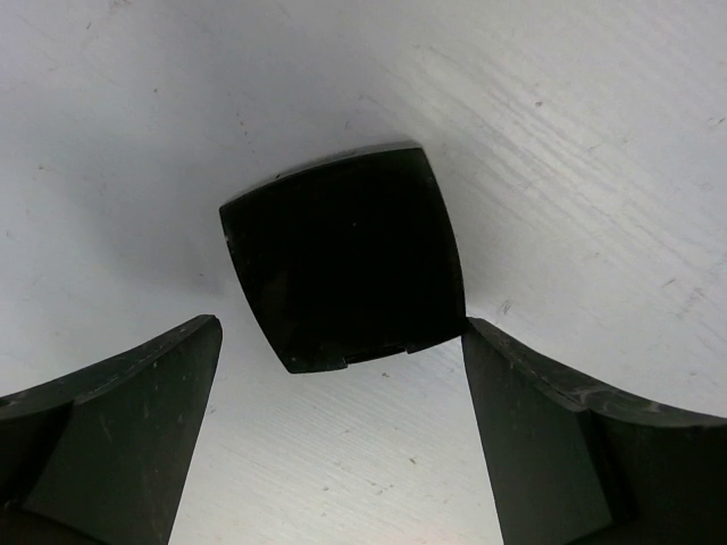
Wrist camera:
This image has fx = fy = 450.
> Which of the spot at (x=252, y=512) and the spot at (x=690, y=63) is at the greater distance from the camera?
the spot at (x=252, y=512)
> Distance from camera to the spot at (x=542, y=126): does it exceed 20 centimetres?
no
> How much distance separates the camera from the spot at (x=245, y=301)? Roughly is fine. Spell it out.
seventeen centimetres
